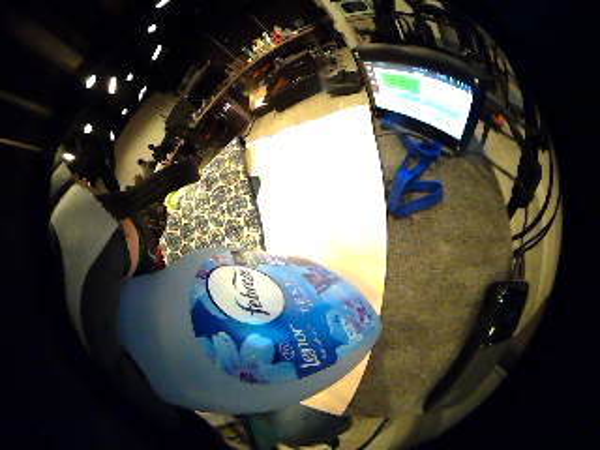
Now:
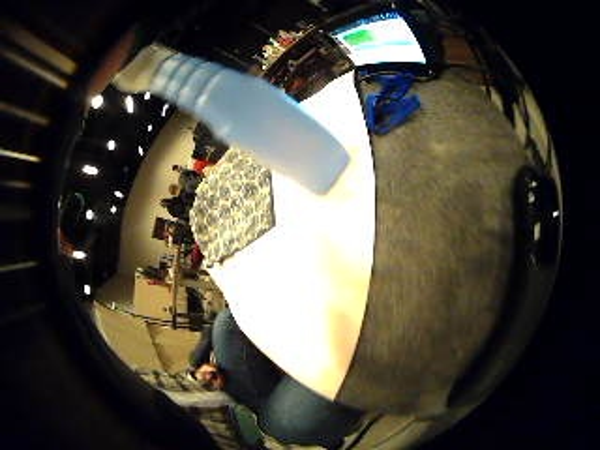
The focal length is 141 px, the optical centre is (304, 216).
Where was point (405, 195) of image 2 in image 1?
[408, 289]
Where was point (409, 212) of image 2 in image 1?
[408, 303]
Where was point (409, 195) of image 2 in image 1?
[411, 289]
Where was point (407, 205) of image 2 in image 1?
[408, 297]
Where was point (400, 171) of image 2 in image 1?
[406, 264]
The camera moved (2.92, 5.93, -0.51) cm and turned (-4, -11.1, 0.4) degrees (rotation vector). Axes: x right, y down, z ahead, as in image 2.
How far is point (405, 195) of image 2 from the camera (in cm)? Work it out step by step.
In image 1: (408, 289)
Lens distortion: too large to triangulate
Estimated depth ≈ 7.3 cm
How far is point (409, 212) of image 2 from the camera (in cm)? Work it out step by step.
In image 1: (408, 303)
Lens distortion: too large to triangulate
Estimated depth ≈ 7.0 cm
